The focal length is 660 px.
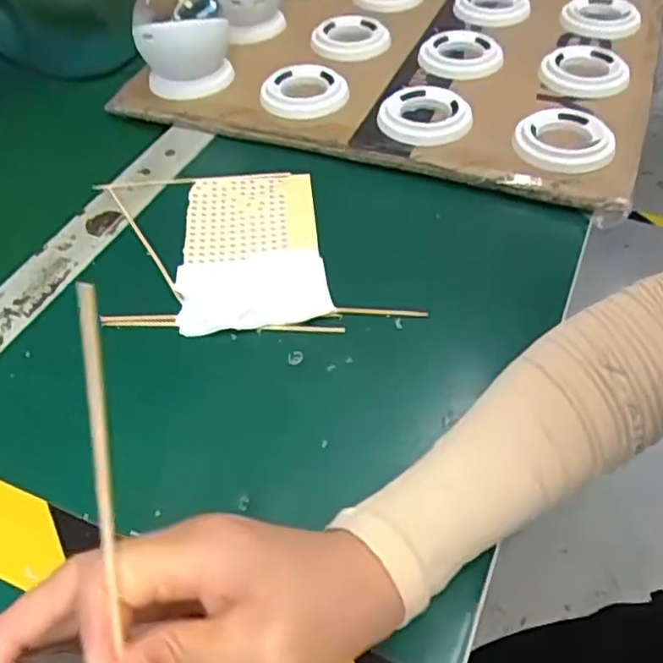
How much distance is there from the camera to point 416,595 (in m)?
0.244

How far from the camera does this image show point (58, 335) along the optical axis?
41.1 centimetres

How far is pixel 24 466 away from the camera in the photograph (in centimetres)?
34.4

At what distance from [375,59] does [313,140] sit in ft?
0.568

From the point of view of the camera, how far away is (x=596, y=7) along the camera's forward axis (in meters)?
0.670

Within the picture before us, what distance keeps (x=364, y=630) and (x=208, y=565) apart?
6.2cm

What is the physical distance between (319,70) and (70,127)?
0.253m

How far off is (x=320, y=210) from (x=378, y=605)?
0.320 meters

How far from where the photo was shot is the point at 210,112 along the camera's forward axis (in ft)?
1.840

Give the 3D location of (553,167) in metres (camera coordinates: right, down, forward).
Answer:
(0.159, -0.118, 0.475)

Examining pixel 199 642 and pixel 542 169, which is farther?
pixel 542 169

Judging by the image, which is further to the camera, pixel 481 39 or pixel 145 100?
pixel 481 39

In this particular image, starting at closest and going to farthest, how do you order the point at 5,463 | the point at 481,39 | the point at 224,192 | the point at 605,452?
1. the point at 605,452
2. the point at 5,463
3. the point at 224,192
4. the point at 481,39

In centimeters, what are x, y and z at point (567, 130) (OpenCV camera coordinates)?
(18.2, -15.5, 51.2)

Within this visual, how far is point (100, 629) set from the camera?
203 millimetres

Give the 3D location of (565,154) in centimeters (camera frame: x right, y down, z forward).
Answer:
(16.8, -12.7, 47.6)

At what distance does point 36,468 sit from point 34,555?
49 mm

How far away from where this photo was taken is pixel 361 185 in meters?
0.507

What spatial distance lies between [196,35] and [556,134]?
1.033 ft

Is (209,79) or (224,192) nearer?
(224,192)

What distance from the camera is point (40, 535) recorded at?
1.040 ft

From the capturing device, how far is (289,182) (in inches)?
19.65

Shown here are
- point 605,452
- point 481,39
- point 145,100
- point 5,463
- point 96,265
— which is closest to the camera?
point 605,452
